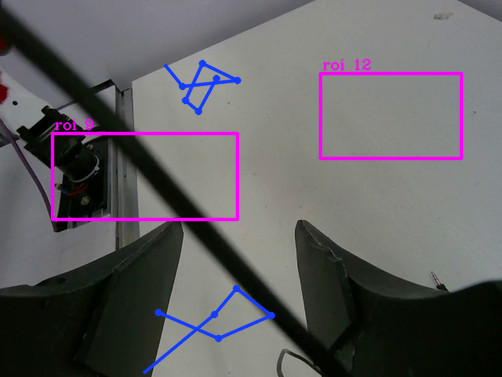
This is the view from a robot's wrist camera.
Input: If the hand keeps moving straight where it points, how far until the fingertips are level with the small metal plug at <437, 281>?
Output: 0.053 m
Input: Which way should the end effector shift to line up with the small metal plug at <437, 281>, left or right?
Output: Right
